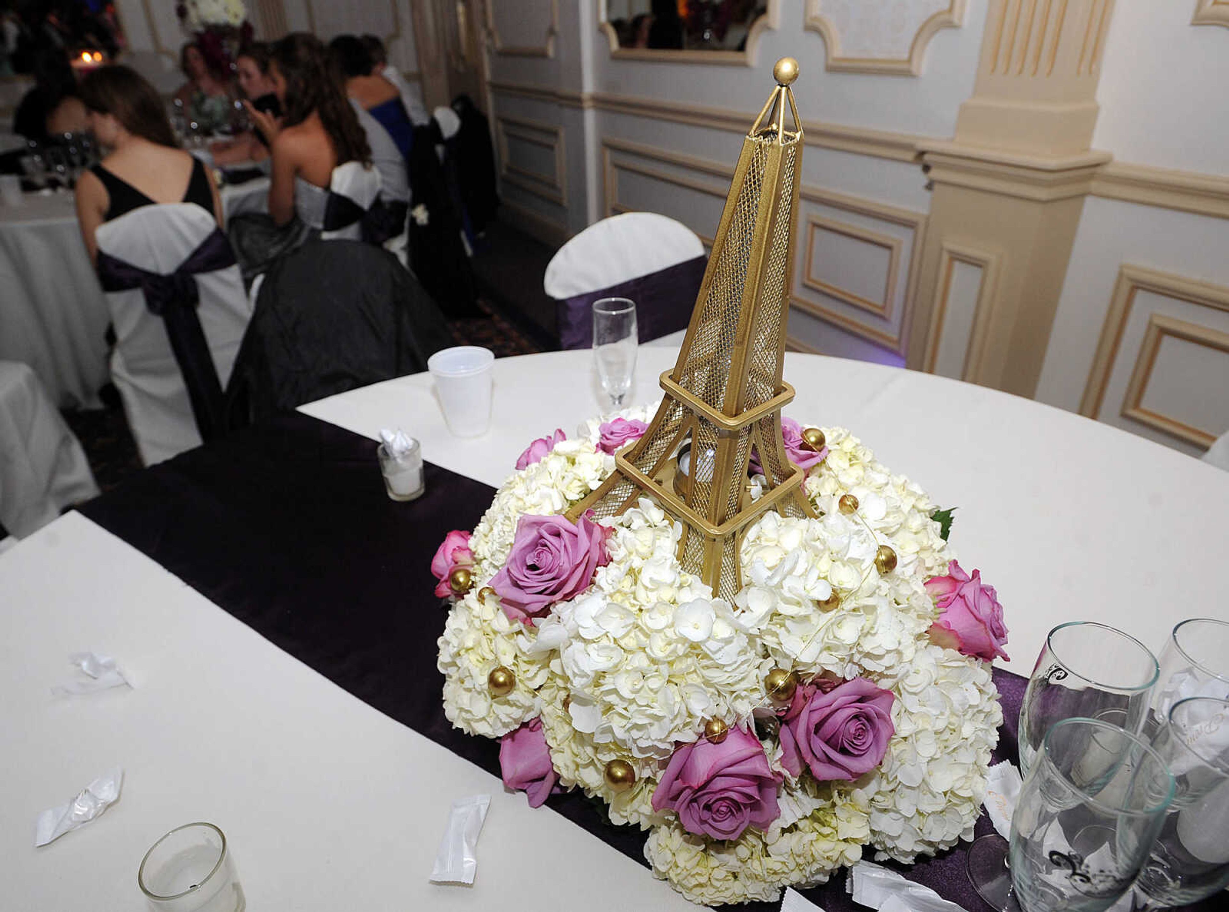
The actual distance between the clear plastic cup @ (463, 387) and the champagne flute @ (614, 345) is close to 0.17 m.
Measured point to point, point (739, 410) and the gold eiffel tower model @ (726, 370) are 0.03 m apart.
Measured in 3D, the distance from point (464, 431) to the tall drinking glass @ (1085, 682) is 0.66 m.
The depth of point (464, 431) is 1.06 m.
Seen from the camera, the champagne flute lies at a depth of 1.00 m.
